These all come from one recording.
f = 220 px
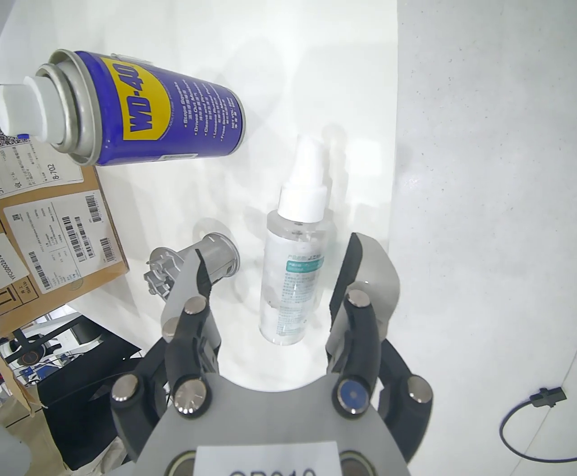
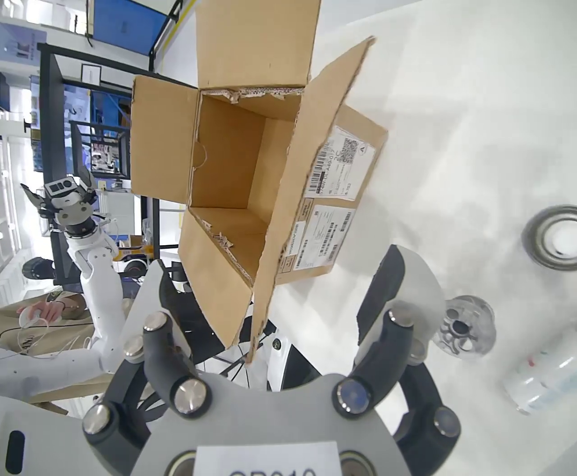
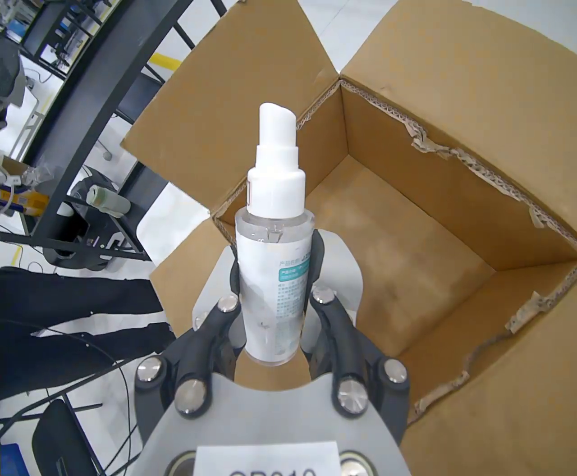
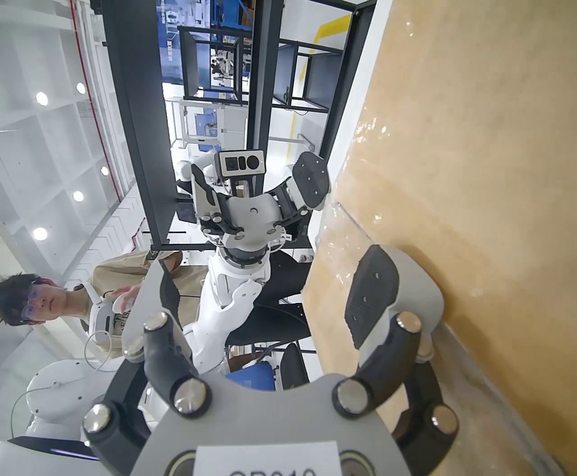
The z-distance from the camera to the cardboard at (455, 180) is 87 millimetres.
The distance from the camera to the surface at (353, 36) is 672 millimetres.
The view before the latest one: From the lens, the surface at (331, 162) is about 376 millimetres away.
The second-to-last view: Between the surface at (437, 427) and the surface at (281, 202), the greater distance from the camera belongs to the surface at (437, 427).
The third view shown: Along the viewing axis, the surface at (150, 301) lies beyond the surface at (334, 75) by 668 millimetres.
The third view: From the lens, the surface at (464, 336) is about 225 millimetres away.
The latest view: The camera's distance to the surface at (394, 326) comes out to 66 millimetres.
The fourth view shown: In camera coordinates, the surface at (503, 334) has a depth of 70 millimetres.
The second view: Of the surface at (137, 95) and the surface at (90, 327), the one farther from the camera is the surface at (90, 327).
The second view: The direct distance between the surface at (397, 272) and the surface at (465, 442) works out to 327 millimetres.
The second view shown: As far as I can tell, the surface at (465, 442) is 235 millimetres from the camera.
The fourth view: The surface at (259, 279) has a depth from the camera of 350 millimetres.
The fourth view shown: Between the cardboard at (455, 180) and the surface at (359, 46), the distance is 873 millimetres.
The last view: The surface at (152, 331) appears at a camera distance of 71 millimetres.
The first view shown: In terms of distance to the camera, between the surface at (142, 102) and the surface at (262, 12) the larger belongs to the surface at (262, 12).
